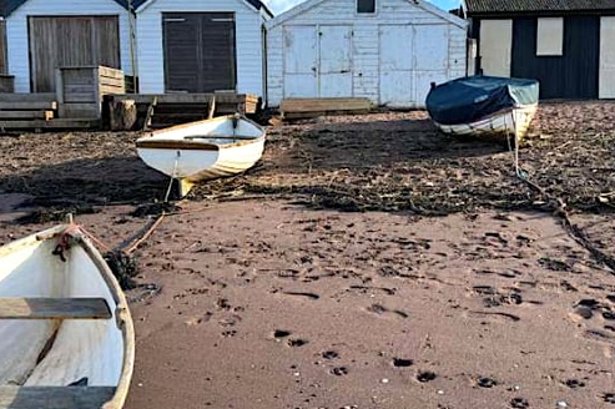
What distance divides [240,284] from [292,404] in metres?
2.17

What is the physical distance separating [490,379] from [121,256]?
146 inches

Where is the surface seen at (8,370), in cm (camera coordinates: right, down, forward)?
(-181, 101, 434)

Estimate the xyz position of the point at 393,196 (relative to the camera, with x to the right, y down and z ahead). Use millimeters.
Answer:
(1156, -111, 9243)

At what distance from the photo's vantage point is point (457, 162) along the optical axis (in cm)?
1130

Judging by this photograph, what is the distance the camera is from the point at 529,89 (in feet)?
42.4

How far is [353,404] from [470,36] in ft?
64.8

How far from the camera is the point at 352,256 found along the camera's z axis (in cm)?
660

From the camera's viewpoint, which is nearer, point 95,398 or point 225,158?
point 95,398

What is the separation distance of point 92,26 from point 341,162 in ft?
41.6

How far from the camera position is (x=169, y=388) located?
4.05 m

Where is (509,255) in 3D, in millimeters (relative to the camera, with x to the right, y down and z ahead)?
(1901, 475, 6446)

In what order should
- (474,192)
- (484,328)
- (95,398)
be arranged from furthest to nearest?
(474,192) > (484,328) > (95,398)

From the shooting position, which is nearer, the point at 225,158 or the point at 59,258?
the point at 59,258

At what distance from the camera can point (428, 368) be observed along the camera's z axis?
4.15 meters

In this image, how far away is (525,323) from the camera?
477 centimetres

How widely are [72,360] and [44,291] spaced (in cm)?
104

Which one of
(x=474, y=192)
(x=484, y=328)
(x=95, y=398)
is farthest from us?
(x=474, y=192)

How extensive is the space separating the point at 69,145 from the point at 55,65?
756cm

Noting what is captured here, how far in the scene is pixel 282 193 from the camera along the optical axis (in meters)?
9.64

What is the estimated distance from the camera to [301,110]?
18.4m

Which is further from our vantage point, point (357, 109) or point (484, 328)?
point (357, 109)

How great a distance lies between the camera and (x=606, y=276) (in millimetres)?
5680
